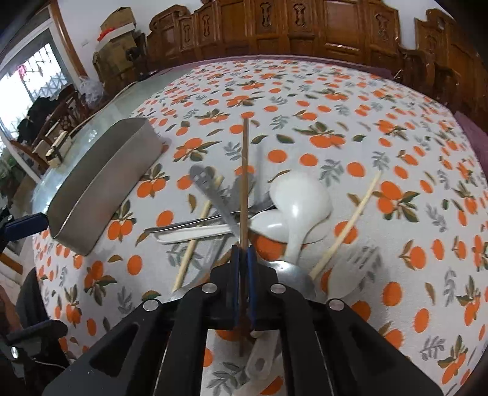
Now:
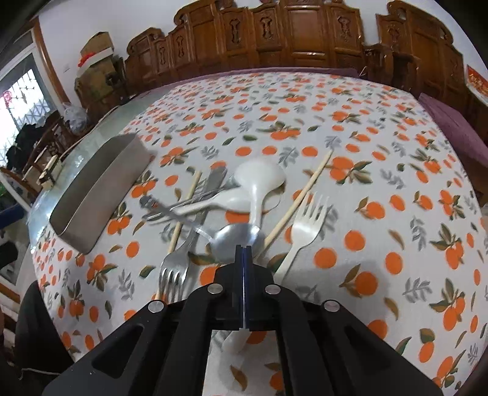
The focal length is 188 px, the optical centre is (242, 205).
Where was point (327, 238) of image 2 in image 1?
[365, 289]
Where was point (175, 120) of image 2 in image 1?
[195, 103]
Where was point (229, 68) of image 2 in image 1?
[257, 52]
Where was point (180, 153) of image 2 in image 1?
[198, 147]
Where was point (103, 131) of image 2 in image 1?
[119, 106]
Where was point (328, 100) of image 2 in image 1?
[371, 105]
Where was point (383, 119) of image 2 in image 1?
[428, 138]
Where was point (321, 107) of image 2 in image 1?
[365, 112]
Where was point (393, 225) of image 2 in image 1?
[430, 276]
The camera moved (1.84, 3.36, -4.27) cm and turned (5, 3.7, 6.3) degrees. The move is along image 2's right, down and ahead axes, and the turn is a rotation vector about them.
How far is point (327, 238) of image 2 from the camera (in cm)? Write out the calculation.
In image 1: (365, 289)
Lens distortion: too large to triangulate
Estimated depth ≈ 15.2 cm
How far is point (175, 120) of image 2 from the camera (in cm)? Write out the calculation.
In image 1: (195, 103)
Lens distortion: too large to triangulate
Estimated depth ≈ 37.8 cm
